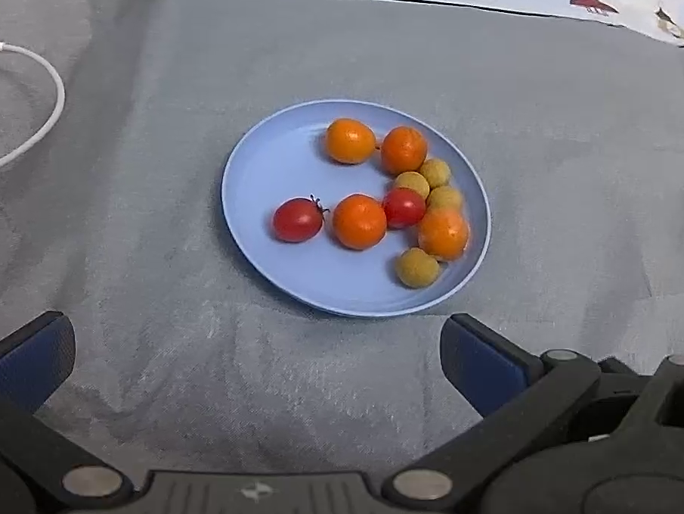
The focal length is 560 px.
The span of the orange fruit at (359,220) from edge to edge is 3.7 centimeters.
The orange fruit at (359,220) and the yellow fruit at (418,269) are 5.2 centimeters apart.
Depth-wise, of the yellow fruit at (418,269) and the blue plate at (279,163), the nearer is the yellow fruit.
